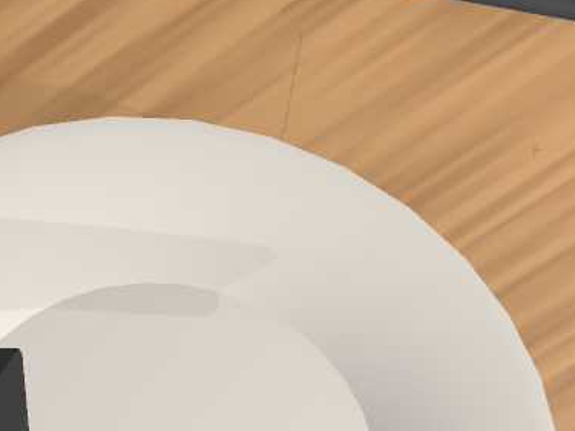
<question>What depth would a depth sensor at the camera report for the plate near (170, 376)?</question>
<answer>Around 205 mm.</answer>
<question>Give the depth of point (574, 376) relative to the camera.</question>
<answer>Around 207 mm.</answer>
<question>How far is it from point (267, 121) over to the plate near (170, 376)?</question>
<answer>Around 50 mm.</answer>
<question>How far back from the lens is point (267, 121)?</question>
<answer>Around 195 mm.</answer>
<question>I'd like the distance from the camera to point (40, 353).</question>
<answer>Around 204 mm.</answer>
